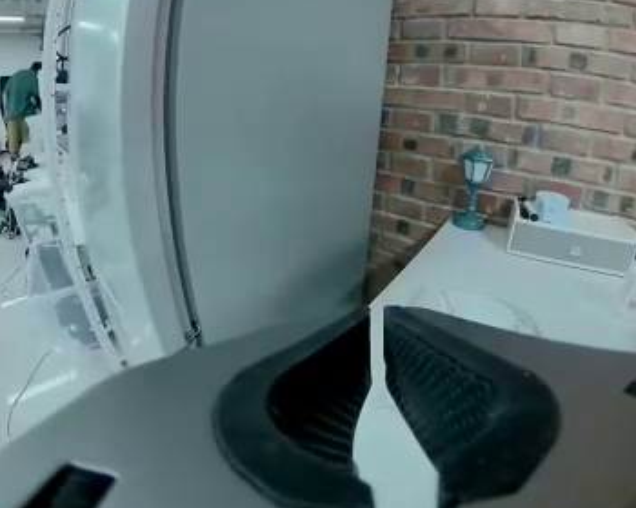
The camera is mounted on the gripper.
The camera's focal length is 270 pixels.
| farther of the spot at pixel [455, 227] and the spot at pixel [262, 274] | the spot at pixel [455, 227] |
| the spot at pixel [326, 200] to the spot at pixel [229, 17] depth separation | 28 centimeters |
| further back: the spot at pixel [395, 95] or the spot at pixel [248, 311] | the spot at pixel [395, 95] |
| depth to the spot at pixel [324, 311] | 65 centimeters |
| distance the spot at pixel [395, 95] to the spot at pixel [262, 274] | 53 centimeters |
